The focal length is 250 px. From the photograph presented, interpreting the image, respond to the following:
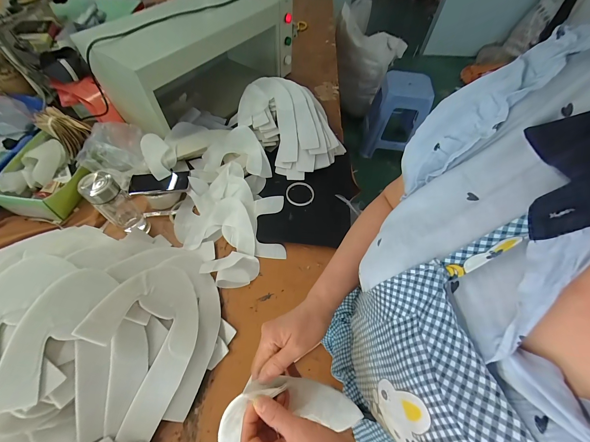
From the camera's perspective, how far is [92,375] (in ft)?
1.373

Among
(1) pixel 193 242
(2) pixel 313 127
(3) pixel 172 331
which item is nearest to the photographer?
(3) pixel 172 331

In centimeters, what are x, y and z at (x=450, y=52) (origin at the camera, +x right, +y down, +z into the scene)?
(131.8, -143.5, 216.0)

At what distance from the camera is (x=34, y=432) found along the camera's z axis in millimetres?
396

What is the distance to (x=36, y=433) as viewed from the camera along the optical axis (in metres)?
0.398

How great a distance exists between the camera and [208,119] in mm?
909

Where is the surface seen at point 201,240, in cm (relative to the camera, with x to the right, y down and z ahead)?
(-25.0, 5.2, 68.1)

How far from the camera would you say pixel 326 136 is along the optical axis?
2.530 feet

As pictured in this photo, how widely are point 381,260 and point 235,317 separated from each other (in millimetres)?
443

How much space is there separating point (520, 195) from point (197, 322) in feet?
1.830

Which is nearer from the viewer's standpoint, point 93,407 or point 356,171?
point 93,407

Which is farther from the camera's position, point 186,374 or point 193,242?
point 193,242

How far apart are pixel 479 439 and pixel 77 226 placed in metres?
0.912

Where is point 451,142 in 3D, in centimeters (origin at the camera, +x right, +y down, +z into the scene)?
(14.0, -7.1, 22.9)

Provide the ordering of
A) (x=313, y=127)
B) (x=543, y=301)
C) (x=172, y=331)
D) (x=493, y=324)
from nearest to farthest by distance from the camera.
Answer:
(x=543, y=301)
(x=493, y=324)
(x=172, y=331)
(x=313, y=127)

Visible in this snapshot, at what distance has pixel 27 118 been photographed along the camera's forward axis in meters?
0.838

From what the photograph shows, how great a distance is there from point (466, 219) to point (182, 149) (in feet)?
2.542

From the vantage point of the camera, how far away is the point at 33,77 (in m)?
0.834

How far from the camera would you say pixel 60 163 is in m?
0.765

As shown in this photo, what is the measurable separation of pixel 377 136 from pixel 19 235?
169.6 cm

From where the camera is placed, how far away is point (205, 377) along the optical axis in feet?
1.722

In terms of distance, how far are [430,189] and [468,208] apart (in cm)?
3.8

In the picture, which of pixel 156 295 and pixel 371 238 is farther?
pixel 156 295
